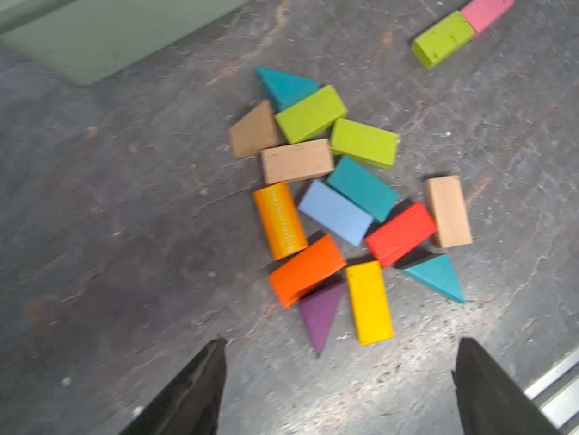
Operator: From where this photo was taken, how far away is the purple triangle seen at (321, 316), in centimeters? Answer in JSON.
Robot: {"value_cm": 24.5}
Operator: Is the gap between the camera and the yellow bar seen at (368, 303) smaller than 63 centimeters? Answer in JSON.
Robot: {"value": true}
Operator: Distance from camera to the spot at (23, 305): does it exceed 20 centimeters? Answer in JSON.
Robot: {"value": true}
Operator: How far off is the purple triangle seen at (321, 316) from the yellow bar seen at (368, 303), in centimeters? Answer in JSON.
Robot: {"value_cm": 4.2}
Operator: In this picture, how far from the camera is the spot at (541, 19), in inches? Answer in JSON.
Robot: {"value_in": 11.4}
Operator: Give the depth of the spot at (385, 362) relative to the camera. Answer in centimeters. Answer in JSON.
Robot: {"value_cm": 26.5}
